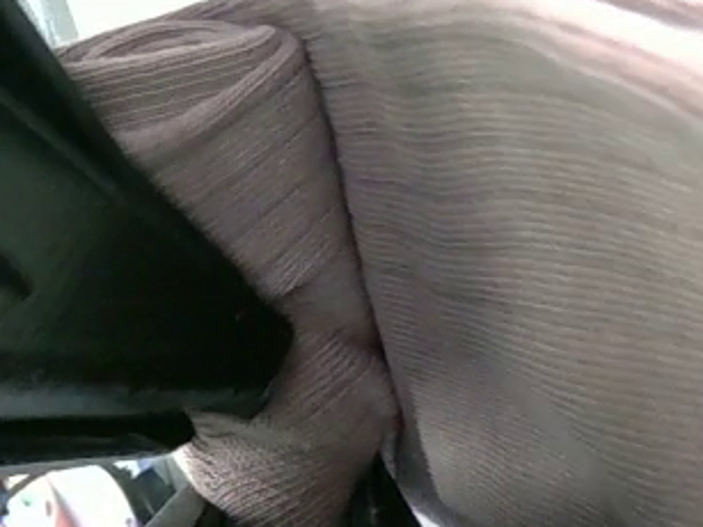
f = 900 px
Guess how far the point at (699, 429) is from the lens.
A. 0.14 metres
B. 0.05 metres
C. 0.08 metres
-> C
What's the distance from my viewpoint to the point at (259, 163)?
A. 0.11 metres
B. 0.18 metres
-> A
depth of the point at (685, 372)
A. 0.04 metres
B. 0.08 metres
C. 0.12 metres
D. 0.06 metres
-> B
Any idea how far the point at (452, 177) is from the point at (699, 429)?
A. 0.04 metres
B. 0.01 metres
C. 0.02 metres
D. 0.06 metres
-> A
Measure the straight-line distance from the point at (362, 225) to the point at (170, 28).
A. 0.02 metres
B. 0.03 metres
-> B
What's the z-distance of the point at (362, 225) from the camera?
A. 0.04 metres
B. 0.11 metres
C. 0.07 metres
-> B
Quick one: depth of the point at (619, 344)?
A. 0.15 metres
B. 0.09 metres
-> B
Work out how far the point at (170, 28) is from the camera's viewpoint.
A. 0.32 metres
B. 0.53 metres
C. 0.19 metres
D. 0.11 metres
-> D
